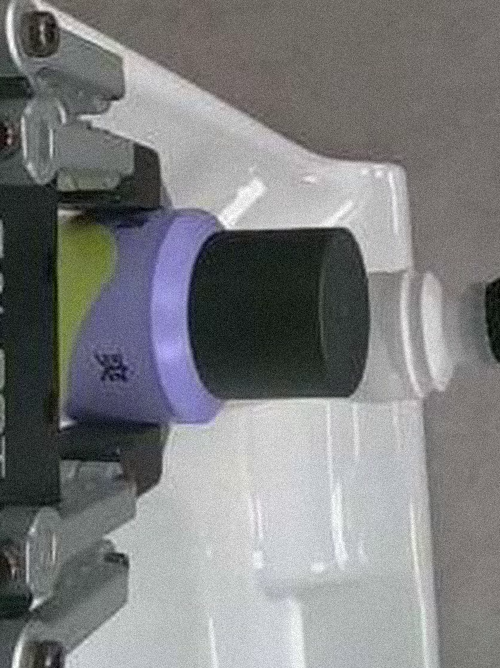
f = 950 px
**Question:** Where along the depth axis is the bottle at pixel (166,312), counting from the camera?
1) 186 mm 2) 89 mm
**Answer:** 1)

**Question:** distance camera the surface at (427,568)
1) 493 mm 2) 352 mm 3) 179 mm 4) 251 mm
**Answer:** 1)

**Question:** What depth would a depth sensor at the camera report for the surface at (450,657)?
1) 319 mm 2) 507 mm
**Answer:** 2)

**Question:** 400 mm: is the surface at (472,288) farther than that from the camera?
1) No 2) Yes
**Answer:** 1)

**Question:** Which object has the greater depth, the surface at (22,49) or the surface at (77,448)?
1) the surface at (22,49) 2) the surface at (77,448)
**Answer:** 2)

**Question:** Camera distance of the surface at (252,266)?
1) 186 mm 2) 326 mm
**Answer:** 1)

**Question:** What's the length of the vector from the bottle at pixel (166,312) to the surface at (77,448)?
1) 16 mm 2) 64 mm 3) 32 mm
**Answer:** 3)

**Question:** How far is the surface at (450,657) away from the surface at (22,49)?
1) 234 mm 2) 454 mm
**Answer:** 2)

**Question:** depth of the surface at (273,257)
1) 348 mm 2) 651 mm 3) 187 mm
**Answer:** 3)

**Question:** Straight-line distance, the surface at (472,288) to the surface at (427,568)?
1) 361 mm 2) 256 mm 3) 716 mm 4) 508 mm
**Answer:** 2)

